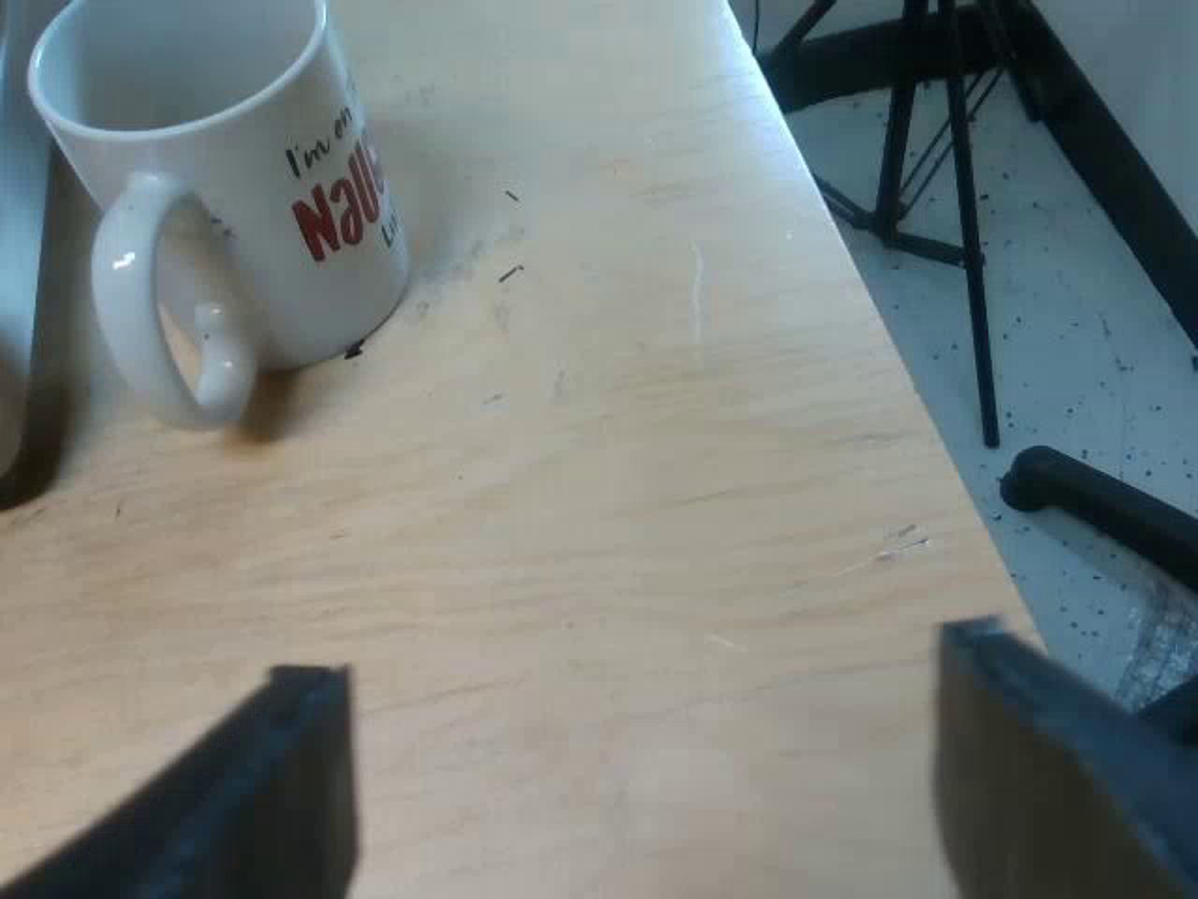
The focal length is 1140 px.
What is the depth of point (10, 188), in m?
0.362
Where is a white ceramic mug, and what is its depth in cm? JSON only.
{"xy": [210, 120], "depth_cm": 28.6}
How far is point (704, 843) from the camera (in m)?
0.270
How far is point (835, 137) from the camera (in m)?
1.512
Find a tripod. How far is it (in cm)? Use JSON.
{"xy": [888, 214], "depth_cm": 133.8}
